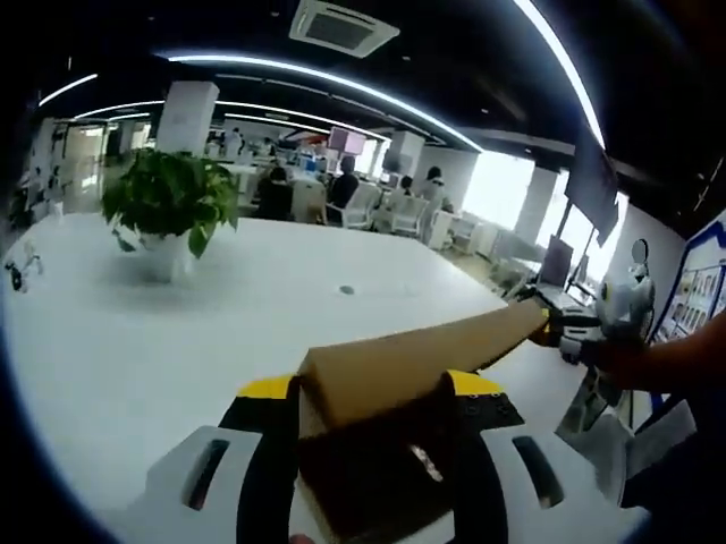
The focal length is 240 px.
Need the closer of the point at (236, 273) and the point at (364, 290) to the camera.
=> the point at (236, 273)
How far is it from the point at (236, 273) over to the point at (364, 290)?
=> around 36 centimeters
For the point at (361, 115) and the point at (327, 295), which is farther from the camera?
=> the point at (361, 115)
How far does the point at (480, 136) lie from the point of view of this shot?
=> around 446 centimeters
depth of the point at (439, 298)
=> around 78 centimeters
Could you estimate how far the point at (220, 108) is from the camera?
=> around 437 centimeters
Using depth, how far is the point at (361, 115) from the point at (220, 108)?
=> around 398 centimeters
